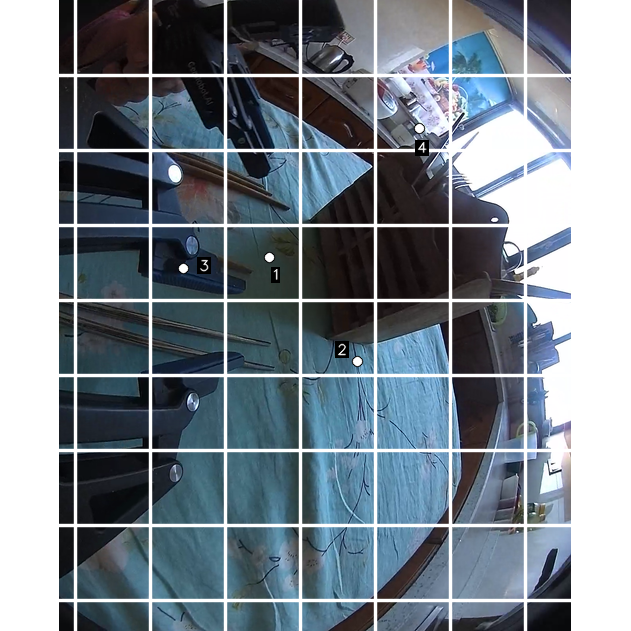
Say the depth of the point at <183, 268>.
Approximately 74mm.

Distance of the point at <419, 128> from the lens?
Approximately 940mm.

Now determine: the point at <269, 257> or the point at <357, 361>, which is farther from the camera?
The point at <357, 361>.

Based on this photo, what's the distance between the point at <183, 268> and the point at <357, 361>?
Approximately 156mm.

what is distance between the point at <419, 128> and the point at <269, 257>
Approximately 1483mm.

